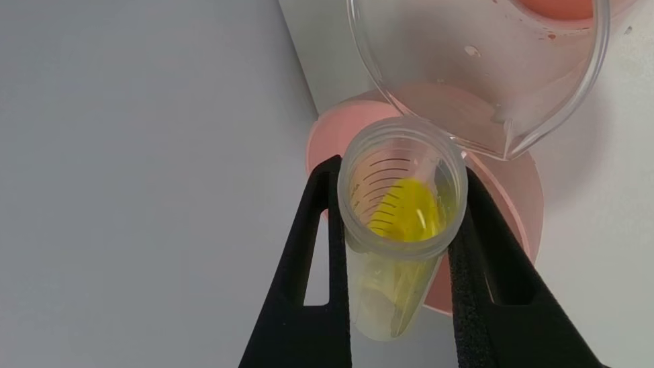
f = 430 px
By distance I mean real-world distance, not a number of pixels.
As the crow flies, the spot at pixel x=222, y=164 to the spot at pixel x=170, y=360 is 6 inches.
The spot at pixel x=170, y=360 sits 12 inches from the camera.
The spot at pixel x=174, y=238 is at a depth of 12 inches.
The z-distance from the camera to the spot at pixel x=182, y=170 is 12 inches.
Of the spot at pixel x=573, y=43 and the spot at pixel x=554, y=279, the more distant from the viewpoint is the spot at pixel x=554, y=279.
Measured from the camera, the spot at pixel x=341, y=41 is 12 inches away.
